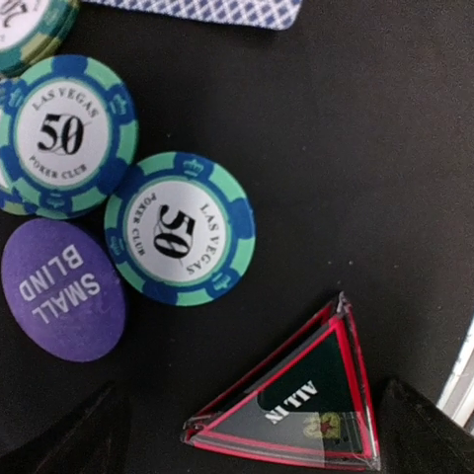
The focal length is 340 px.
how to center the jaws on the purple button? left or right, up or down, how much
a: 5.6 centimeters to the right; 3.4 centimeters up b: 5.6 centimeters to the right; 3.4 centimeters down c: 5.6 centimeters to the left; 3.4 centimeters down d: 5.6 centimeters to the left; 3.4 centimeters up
d
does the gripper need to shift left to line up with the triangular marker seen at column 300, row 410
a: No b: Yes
a
